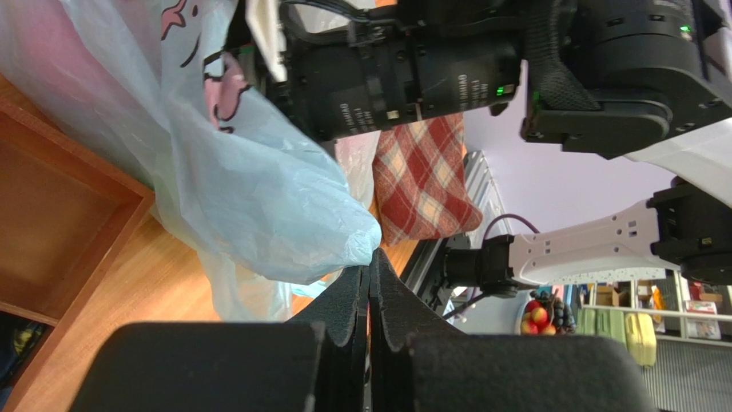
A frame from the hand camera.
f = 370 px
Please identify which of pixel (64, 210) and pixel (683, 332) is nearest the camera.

pixel (64, 210)

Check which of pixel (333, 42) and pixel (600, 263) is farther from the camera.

pixel (600, 263)

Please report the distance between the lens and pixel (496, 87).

175 mm

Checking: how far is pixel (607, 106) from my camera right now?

152 mm

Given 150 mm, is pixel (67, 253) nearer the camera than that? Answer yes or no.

no

